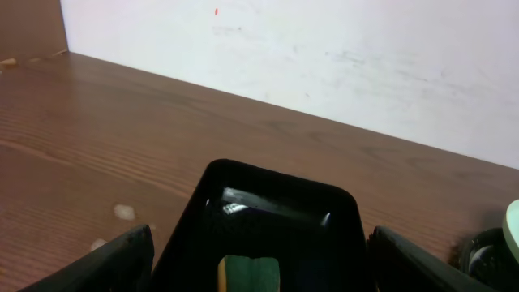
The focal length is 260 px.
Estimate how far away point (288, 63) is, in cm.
54.7
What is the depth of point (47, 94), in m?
0.461
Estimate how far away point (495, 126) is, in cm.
56.7
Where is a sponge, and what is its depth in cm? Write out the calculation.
Location: (249, 274)
Edge pixels: (225, 273), (279, 273)
Span in pixels = 279 - 225 = 54 px
Physical span ≈ 5.2 cm
Depth = focal length · physical span / span in pixels = 260 · 5.2 / 54 = 25.0 cm
